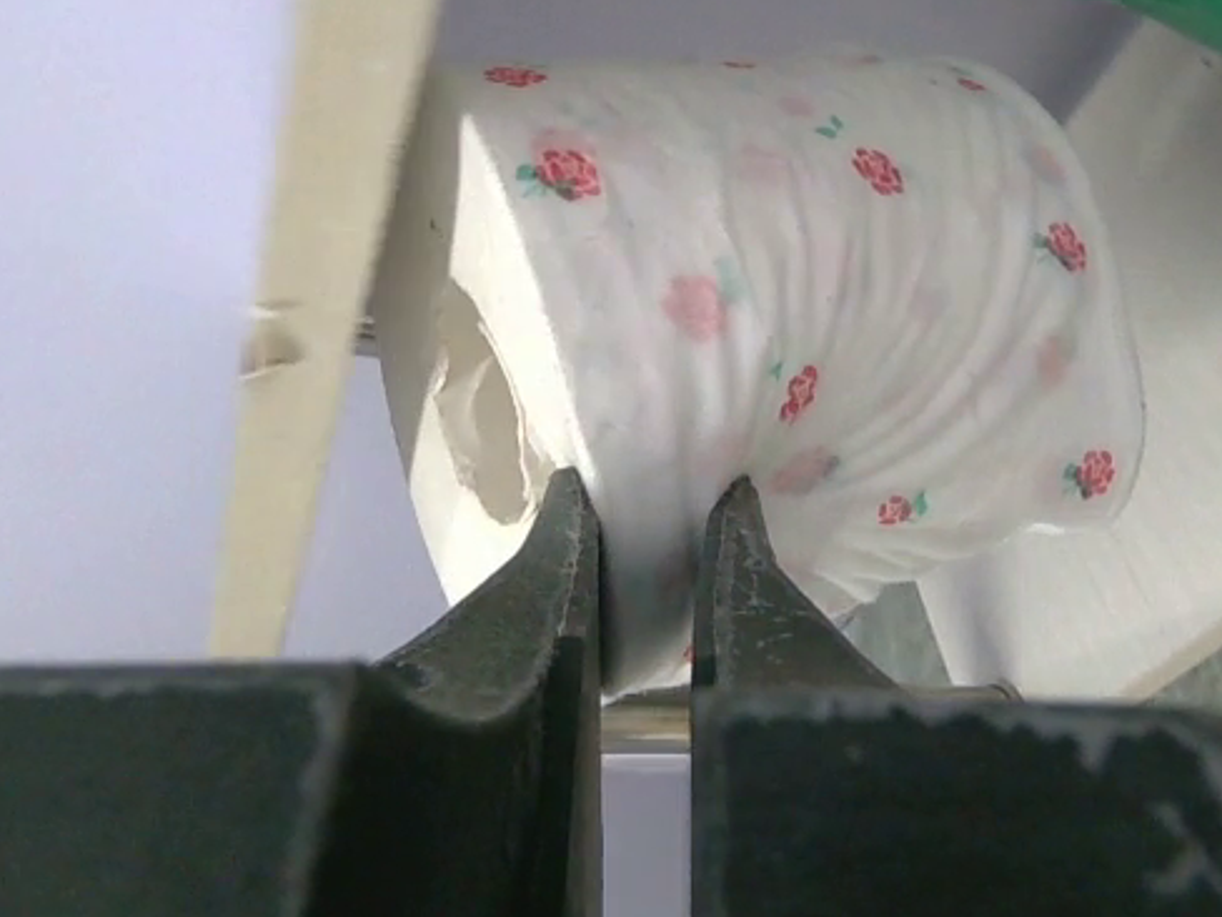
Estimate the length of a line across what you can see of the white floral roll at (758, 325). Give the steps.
Physical size ≈ 13.9 cm
Opposite edges: (394, 419), (1107, 236)
Size in pixels = √((1107 − 394)² + (419 − 236)²) = 736 px
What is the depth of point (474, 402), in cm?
17.5
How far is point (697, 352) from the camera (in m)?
0.129
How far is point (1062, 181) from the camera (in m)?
0.172
